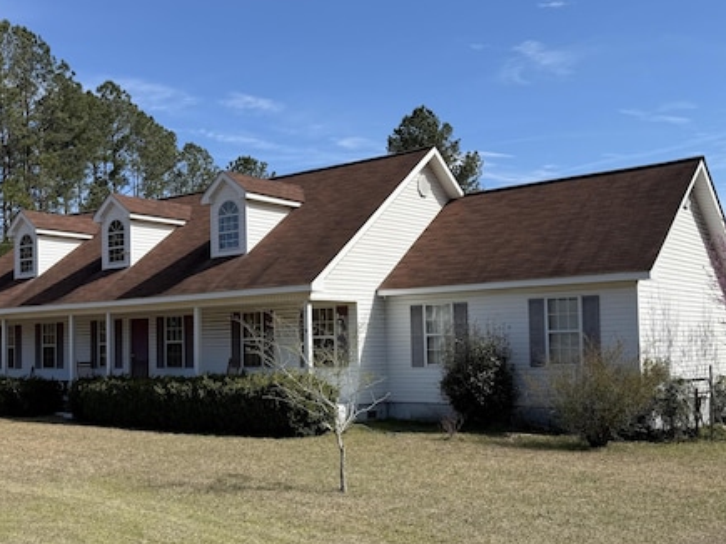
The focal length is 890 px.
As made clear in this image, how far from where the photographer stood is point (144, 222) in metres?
25.2

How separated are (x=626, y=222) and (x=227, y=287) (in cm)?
879

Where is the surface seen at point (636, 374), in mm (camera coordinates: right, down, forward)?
(4852, 1833, 16157)

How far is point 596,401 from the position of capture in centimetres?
1585

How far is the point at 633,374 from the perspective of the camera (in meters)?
16.0

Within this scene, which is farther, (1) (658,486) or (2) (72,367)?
(2) (72,367)

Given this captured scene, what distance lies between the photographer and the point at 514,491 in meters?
11.3

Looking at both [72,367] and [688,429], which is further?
[72,367]

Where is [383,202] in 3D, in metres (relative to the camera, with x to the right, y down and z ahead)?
(0.47, -1.66, 21.65)

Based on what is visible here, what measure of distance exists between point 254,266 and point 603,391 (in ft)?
28.7

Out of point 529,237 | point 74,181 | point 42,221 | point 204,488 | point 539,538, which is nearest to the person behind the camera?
point 539,538

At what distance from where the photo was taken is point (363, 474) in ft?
41.3

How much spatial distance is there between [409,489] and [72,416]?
44.2 ft

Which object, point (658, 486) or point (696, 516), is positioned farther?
point (658, 486)

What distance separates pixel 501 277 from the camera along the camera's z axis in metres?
19.2

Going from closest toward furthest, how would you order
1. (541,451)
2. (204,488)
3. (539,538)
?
(539,538), (204,488), (541,451)

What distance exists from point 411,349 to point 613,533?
12.0 metres

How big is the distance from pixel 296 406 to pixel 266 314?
5.27 m

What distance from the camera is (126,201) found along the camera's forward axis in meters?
24.8

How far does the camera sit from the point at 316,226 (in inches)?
862

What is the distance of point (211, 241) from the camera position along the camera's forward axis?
23.0 meters

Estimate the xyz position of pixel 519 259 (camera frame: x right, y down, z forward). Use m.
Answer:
(3.39, -0.26, 19.66)

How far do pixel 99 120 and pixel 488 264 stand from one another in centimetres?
3228
